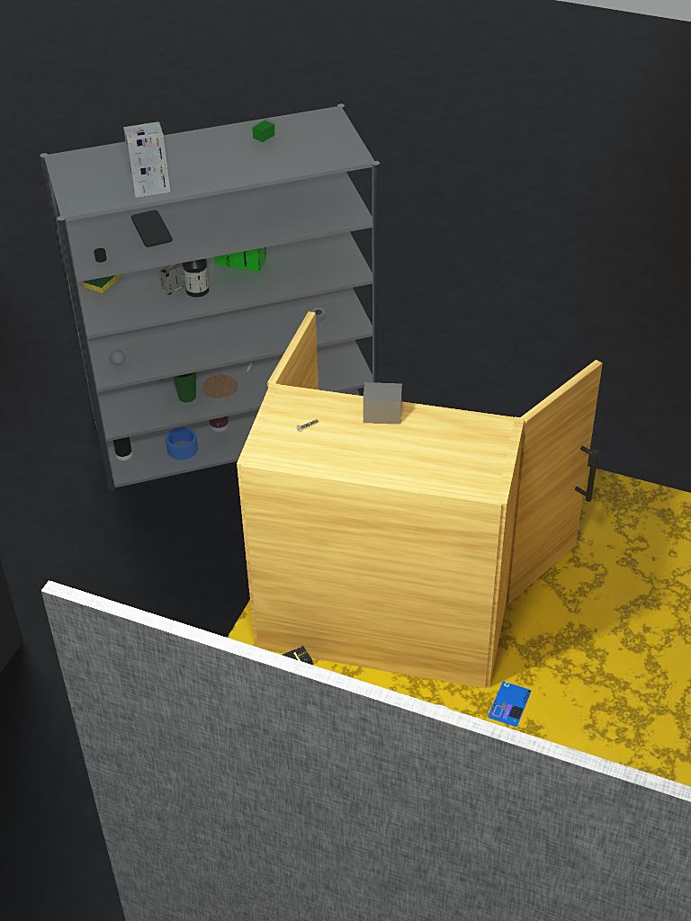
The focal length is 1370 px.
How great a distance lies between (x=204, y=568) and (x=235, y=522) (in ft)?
0.64

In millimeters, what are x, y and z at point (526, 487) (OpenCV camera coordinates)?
(318, 48, 2397)

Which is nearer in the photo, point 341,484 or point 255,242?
point 341,484

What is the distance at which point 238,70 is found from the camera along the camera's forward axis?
232.93 inches

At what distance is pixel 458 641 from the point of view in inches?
93.62

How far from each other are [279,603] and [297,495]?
0.28 metres

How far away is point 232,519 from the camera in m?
3.95

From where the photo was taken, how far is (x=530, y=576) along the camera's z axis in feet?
8.54

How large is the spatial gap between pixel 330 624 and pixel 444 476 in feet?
1.34

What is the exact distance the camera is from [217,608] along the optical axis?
370.8cm

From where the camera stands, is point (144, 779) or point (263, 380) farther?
point (263, 380)

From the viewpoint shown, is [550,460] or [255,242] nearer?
[550,460]

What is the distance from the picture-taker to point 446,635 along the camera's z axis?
2.37 meters

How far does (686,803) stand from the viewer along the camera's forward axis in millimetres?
1593

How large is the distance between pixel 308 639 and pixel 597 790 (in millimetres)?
908

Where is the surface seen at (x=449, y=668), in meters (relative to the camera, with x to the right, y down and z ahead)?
(0.185, 0.371, 2.435)

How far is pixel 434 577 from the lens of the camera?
227.9 centimetres
